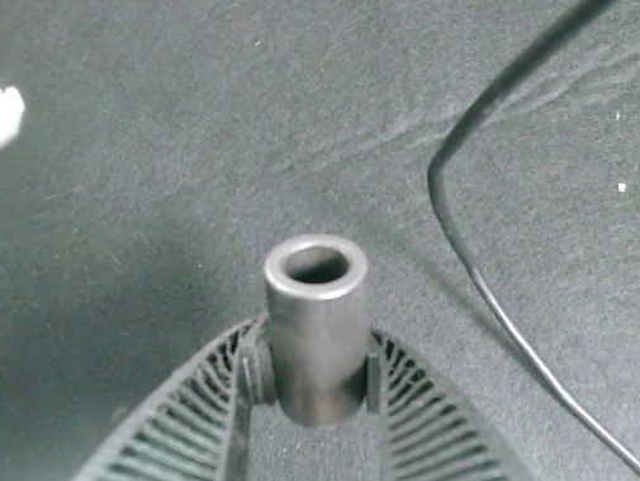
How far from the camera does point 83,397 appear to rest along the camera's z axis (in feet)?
0.673

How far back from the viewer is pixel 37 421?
0.205 m

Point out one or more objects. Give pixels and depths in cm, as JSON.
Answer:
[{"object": "sleeve", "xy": [317, 311], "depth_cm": 10.3}, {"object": "worktop", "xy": [119, 140], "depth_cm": 22.6}]

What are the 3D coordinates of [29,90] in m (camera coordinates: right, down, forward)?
(-0.117, -0.060, 0.236)

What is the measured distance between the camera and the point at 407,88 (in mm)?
222

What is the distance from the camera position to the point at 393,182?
214 mm

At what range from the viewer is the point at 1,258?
0.217 m

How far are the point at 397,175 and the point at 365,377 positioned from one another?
0.110m

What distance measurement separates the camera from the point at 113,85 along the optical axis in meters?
0.233

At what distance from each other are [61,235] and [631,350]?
8.18 inches

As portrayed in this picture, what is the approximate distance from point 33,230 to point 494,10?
0.645 ft

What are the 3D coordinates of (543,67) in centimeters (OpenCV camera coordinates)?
(8.5, -6.5, 21.9)

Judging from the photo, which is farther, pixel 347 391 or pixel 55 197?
pixel 55 197

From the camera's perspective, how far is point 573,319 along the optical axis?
0.199 m

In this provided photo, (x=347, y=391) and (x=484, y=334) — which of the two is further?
(x=484, y=334)

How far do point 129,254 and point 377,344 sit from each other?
0.418 feet

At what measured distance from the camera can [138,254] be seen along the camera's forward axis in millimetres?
214
